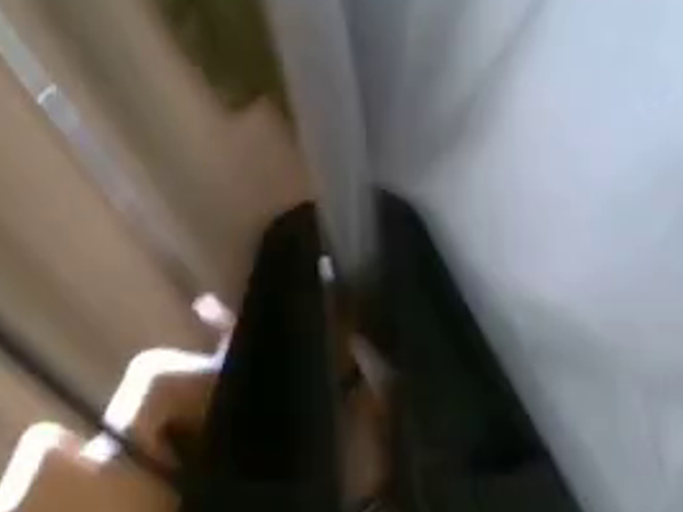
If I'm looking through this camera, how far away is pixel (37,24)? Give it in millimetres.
About 693 millimetres.
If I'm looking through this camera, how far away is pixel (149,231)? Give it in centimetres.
About 92.1 centimetres.
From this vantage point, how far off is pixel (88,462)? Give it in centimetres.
About 113.1 centimetres.
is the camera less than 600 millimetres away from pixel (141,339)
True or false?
False.
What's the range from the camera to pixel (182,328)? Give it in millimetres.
About 1074 millimetres.
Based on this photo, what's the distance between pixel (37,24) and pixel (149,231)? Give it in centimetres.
About 28.9 centimetres.
